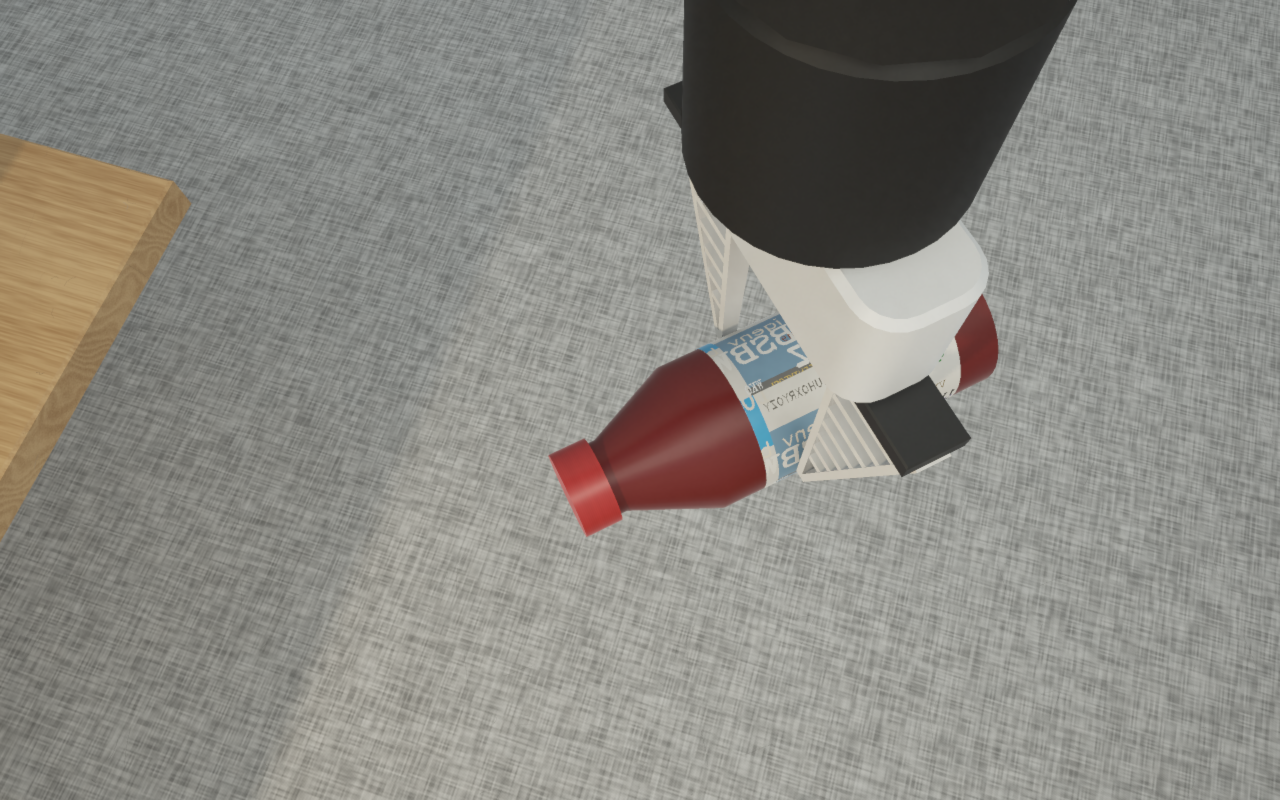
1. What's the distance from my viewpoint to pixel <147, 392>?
The depth is 121.0 centimeters.
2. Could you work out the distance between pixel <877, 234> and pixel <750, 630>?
About 97.4 centimeters apart.
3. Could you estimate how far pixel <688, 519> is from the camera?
114.3 centimeters, roughly.
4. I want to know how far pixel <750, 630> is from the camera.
That's 109.5 centimeters.
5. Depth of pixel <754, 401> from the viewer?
Close to 29.7 centimeters.
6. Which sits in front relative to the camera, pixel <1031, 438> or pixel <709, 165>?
Pixel <709, 165> is closer to the camera.
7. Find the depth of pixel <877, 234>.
About 17.0 centimeters.
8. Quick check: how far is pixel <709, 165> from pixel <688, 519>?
About 98.7 centimeters apart.
